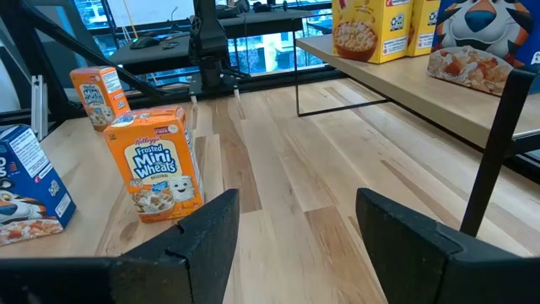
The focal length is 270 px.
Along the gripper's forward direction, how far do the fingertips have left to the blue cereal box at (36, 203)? 16 cm.
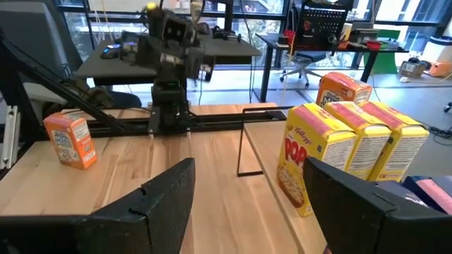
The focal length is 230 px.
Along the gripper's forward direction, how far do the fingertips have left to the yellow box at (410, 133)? 14 cm.
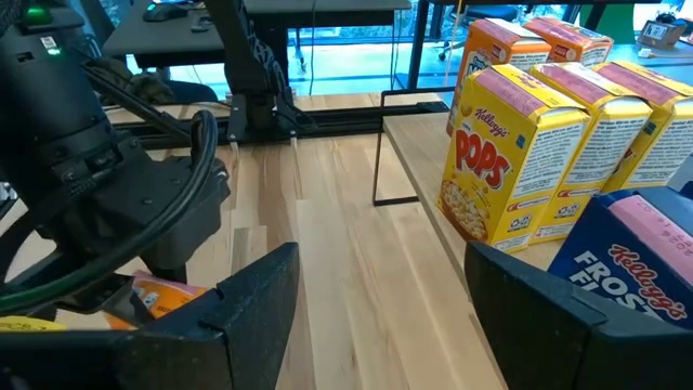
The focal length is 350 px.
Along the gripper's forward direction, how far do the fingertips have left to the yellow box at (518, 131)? 11 cm.
